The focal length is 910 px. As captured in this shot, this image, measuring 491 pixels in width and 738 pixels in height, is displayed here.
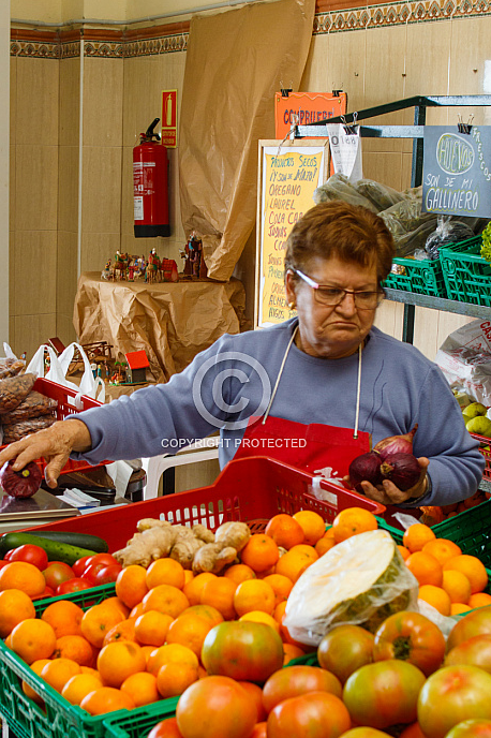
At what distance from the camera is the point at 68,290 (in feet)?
21.4

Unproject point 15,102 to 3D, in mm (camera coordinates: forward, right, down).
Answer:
(6287, -1582, -1830)

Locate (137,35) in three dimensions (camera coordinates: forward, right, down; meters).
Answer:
(6.00, -0.71, -2.18)

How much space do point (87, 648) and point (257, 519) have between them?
0.67 m

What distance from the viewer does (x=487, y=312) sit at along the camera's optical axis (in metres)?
2.62

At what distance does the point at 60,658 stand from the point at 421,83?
318 centimetres

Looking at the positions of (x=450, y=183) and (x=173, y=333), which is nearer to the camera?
(x=450, y=183)

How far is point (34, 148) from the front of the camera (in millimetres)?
6415

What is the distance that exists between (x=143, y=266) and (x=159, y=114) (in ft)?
4.32

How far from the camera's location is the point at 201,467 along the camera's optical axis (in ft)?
15.9

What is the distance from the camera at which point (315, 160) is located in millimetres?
3667

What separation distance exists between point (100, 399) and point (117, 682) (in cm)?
219

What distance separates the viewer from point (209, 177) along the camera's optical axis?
4.98 m

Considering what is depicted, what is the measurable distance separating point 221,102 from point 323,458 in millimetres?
3104

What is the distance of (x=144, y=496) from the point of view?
3.05m

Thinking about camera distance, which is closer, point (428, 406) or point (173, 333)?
point (428, 406)

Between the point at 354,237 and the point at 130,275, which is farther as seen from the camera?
the point at 130,275

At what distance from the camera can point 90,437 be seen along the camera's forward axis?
213 cm

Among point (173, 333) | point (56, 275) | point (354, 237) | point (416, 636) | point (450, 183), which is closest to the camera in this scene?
point (416, 636)

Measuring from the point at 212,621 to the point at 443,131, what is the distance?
1.97 m

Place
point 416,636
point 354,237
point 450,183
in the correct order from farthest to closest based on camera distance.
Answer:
point 450,183, point 354,237, point 416,636

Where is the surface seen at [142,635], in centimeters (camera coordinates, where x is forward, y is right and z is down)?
(126, -15, 37)

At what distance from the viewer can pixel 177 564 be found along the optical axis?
56.0 inches
